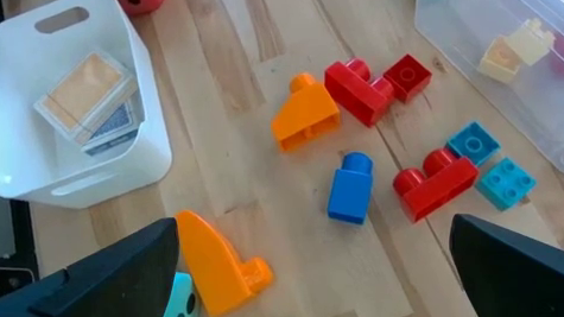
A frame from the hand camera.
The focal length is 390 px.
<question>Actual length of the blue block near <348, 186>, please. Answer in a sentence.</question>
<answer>In real life, the blue block near <348, 186> is about 6.2 centimetres long.</answer>
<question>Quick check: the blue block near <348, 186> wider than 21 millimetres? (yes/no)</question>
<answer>Yes.</answer>
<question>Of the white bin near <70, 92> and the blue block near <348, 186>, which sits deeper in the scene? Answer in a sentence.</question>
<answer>Between the white bin near <70, 92> and the blue block near <348, 186>, the more distant from the lens is the white bin.</answer>
